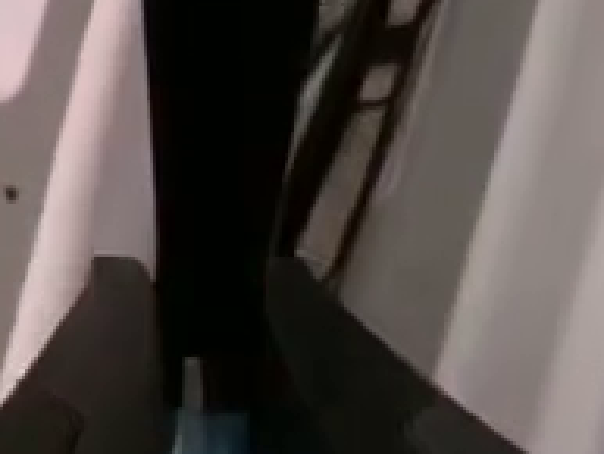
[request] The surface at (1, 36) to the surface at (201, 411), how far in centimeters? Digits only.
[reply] 8.3
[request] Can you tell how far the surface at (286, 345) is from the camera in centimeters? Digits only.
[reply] 8.5
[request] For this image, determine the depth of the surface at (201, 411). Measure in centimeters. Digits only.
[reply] 9.6
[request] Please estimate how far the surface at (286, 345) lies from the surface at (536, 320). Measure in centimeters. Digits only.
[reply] 6.8
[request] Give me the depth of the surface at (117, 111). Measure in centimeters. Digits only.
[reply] 14.9
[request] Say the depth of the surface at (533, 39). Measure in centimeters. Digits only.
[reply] 14.2
